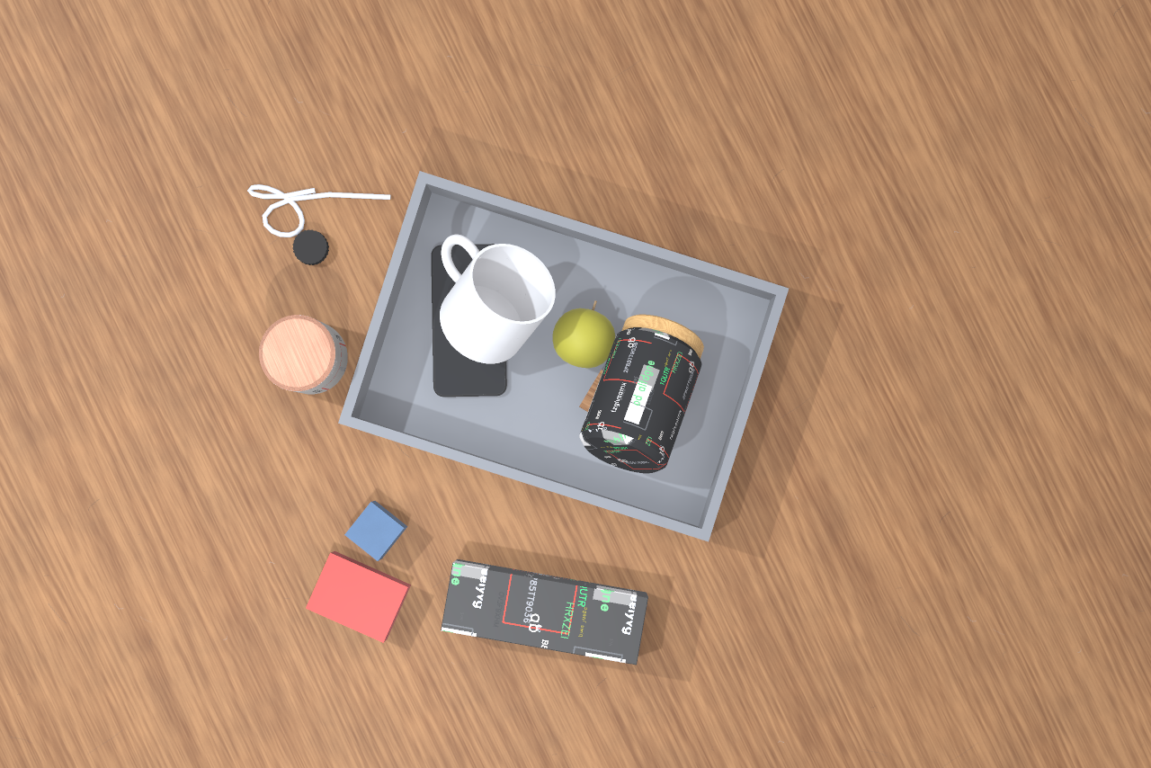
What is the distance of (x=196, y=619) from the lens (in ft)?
6.94

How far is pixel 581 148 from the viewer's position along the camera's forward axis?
2126 mm

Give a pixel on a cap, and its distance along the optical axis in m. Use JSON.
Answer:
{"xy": [310, 247], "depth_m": 2.109}

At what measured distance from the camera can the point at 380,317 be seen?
2.05 metres

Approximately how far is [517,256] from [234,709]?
541 mm

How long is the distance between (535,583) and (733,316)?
0.34 m

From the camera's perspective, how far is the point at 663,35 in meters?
2.13

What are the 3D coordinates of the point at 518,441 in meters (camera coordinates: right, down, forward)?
(-0.058, 0.058, 2.114)

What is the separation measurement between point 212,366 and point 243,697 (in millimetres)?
336

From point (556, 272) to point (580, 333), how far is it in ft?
0.31

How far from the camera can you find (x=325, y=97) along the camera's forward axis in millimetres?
2130

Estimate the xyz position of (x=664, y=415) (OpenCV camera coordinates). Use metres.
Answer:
(0.086, 0.030, 2.006)

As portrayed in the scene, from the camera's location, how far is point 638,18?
2.13m

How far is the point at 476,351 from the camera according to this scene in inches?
80.51

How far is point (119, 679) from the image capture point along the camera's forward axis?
6.932ft

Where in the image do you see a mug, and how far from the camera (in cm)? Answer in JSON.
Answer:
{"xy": [494, 299], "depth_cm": 209.9}
